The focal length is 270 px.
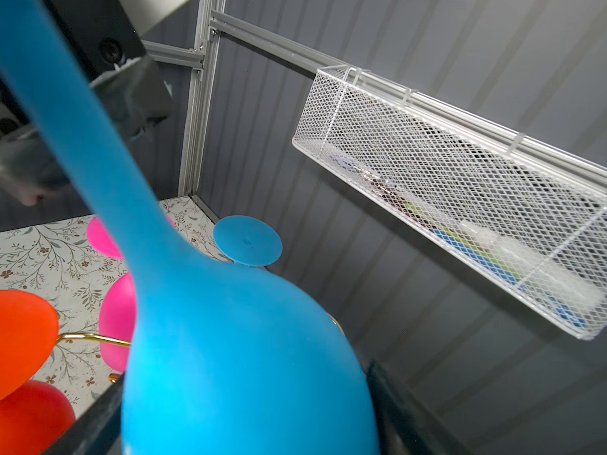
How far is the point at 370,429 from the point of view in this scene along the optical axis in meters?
0.071

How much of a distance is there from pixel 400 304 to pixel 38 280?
0.683 meters

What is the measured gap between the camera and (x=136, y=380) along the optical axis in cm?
5.8

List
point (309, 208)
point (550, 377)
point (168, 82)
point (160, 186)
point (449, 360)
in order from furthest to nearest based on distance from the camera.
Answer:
1. point (160, 186)
2. point (168, 82)
3. point (309, 208)
4. point (449, 360)
5. point (550, 377)

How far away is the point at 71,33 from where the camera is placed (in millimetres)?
76

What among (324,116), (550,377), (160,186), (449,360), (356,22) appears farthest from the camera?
(160,186)

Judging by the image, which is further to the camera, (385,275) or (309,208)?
(309,208)

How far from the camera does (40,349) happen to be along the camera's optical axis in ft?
0.447

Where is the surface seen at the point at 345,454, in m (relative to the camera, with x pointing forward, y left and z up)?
(0.063, -0.009, -0.047)

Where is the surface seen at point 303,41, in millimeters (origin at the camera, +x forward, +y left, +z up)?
(527, 3, 336)

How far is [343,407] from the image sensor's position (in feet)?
0.217

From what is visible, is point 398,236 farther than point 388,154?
Yes

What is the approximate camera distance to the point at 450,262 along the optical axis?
463 millimetres

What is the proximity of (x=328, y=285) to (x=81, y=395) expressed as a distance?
18.77 inches

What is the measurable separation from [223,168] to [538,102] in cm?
65.1

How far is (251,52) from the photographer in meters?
0.603

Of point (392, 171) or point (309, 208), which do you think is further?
point (309, 208)

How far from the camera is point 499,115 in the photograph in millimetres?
385

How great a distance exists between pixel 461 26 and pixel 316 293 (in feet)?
1.648

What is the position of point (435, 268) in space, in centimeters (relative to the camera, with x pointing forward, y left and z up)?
(47.7, -20.8, -6.1)

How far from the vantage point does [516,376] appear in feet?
1.466

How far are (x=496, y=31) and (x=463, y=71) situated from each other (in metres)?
0.046
